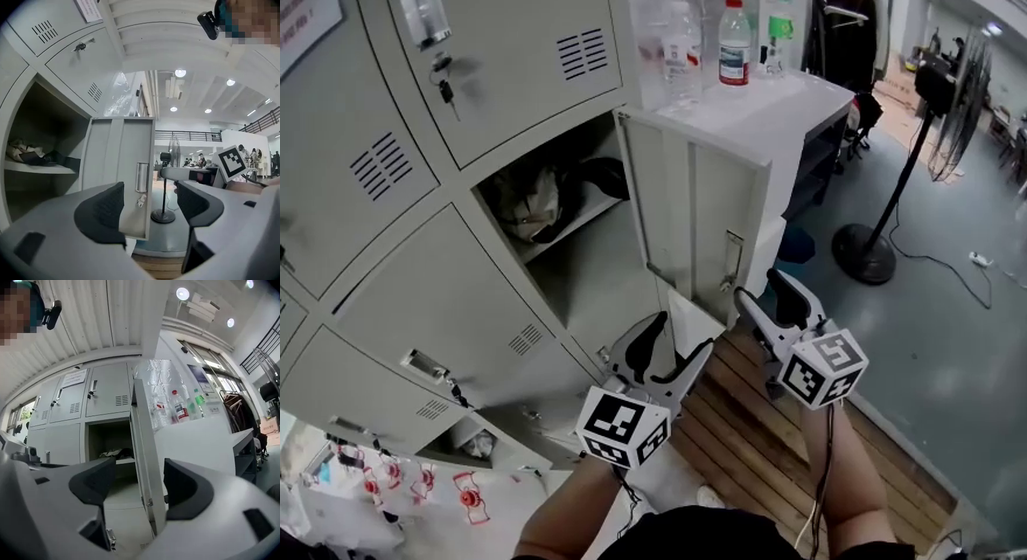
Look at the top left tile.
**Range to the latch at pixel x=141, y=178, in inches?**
9.4 inches.

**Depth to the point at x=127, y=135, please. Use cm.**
Somewhere near 28.1 centimetres.

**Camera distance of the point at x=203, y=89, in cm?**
Around 344.7 centimetres.

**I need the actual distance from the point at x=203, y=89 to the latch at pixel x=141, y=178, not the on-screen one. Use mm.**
Looks like 5623 millimetres.

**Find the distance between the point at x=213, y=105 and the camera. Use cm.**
Depth: 398.1 centimetres.

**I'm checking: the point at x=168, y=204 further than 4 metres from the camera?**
nope

